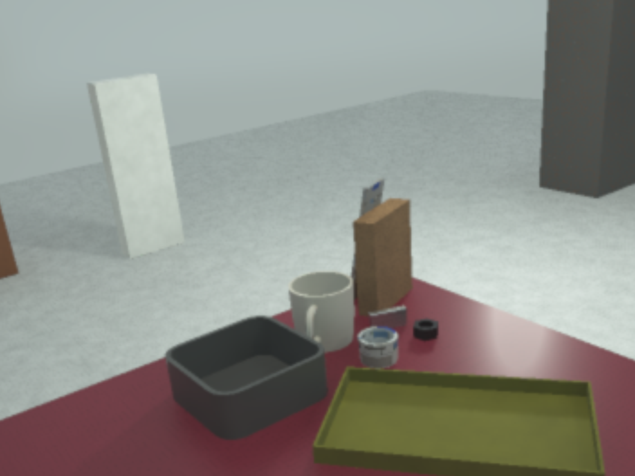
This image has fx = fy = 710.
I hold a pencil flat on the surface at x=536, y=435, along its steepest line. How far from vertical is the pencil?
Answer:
about 90 deg
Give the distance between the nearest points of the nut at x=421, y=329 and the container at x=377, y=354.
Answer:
about 4.8 centimeters
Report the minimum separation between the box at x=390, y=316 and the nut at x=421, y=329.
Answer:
about 2.2 centimeters
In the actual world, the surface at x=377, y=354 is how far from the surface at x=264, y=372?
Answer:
about 14.8 centimeters
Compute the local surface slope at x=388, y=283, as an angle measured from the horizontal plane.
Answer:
about 90 deg
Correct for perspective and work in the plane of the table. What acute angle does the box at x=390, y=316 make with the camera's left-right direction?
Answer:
about 16 deg
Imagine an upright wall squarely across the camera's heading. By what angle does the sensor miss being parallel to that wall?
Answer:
about 19 deg
